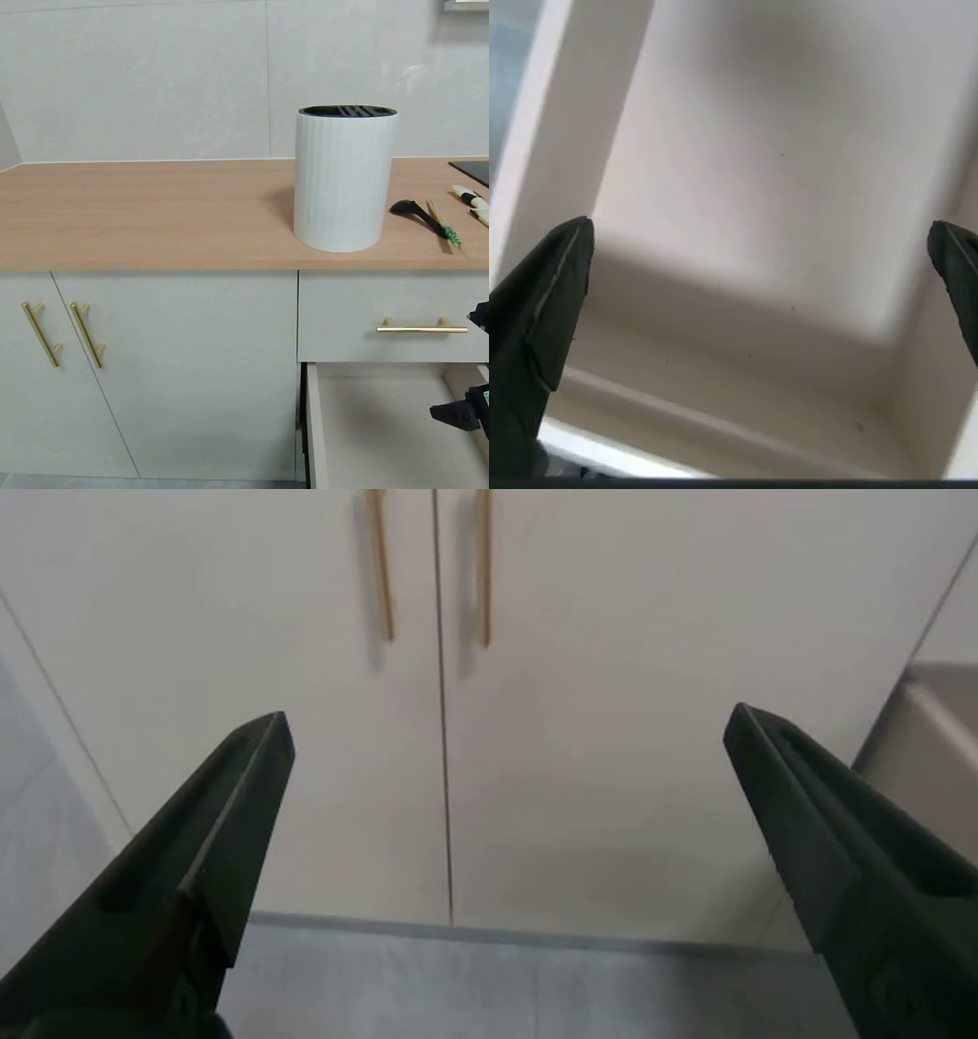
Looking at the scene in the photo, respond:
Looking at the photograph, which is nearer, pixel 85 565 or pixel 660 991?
pixel 85 565

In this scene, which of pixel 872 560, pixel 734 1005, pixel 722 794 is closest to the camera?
pixel 872 560

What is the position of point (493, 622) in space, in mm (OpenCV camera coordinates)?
(3, -119, 492)

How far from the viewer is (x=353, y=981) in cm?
82.9

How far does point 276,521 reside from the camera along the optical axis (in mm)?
443

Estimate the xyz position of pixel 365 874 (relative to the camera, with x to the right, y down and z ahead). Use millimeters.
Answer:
(-155, 137, 720)

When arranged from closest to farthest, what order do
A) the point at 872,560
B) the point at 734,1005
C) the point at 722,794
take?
1. the point at 872,560
2. the point at 722,794
3. the point at 734,1005

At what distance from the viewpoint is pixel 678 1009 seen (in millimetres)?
816

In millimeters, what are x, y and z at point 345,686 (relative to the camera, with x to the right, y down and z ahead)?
(-136, -72, 542)

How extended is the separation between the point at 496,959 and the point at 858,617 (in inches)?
24.75

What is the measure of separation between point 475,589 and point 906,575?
33.1 cm

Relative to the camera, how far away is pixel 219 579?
47.8 cm

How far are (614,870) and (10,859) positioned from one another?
653 mm

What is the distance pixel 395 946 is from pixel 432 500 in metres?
0.65

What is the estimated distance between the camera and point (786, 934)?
75.1 centimetres

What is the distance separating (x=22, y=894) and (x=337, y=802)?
1.133 feet

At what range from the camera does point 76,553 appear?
470 millimetres

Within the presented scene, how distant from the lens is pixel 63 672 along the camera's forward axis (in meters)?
0.55

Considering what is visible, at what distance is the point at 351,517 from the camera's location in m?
0.44

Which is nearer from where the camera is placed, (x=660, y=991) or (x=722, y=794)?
(x=722, y=794)

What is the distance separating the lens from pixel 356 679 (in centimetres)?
53.6

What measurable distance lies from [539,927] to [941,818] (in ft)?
1.47

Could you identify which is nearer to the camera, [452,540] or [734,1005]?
[452,540]
